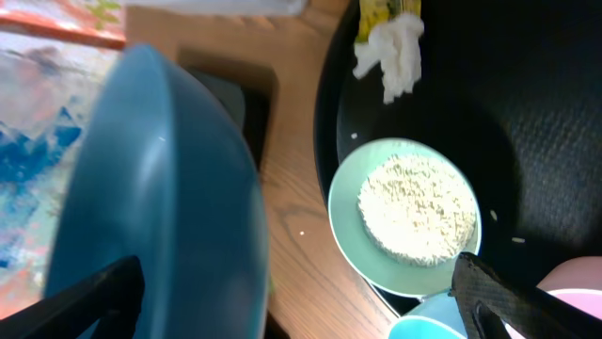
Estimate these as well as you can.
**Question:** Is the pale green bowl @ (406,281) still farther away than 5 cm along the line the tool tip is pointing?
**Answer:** yes

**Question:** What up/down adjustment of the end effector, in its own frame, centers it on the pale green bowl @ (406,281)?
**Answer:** down: 11.1 cm

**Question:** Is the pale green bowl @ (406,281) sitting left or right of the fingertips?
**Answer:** right

